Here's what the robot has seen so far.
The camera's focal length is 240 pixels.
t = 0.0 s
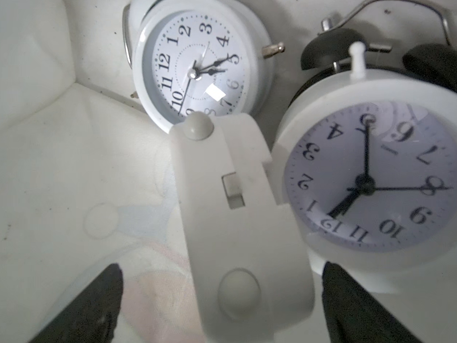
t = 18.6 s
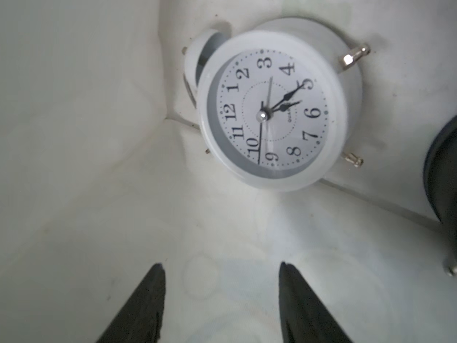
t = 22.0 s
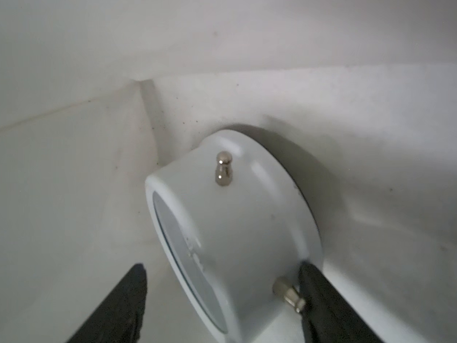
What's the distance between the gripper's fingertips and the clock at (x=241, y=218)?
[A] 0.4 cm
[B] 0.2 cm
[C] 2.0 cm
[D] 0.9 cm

C

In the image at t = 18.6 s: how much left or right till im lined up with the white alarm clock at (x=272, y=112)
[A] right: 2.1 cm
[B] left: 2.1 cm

A

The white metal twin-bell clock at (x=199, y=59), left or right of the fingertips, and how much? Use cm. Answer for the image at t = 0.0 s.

left: 1.9 cm

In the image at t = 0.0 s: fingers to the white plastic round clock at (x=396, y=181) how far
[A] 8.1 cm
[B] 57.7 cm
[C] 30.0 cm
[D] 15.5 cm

A

